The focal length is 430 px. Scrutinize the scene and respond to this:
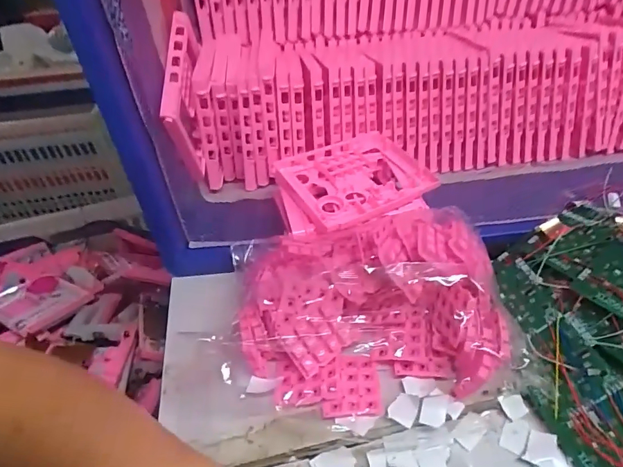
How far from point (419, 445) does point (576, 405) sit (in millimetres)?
133

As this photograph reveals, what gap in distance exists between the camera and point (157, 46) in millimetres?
505

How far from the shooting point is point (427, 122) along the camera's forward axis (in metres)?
0.579

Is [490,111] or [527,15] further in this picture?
[527,15]

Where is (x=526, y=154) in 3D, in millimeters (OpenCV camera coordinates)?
(318, -116, 614)

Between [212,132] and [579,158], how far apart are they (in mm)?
524

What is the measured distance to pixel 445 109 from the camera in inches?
22.37

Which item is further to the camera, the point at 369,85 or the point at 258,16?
the point at 258,16

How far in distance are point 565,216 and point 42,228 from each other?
45.67 inches

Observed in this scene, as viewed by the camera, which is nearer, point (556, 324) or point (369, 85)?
point (556, 324)

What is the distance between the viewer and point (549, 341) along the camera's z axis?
1.245 ft

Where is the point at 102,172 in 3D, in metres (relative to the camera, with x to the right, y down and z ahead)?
(-0.819, -0.239, 1.765)

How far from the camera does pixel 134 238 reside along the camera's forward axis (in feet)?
3.615

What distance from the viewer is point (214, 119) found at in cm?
56.6

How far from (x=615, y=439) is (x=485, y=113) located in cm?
41.0

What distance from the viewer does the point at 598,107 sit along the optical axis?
0.565 m

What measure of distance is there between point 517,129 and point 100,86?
0.513 m

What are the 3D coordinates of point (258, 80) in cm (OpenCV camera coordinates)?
(-6.4, -19.1, 54.0)

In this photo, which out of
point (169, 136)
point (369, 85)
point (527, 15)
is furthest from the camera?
point (527, 15)

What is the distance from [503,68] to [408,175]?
17.9cm

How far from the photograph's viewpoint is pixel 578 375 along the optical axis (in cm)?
34.7

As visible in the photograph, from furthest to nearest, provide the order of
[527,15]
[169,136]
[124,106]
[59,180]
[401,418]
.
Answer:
[59,180]
[527,15]
[169,136]
[124,106]
[401,418]

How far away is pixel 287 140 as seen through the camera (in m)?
0.583
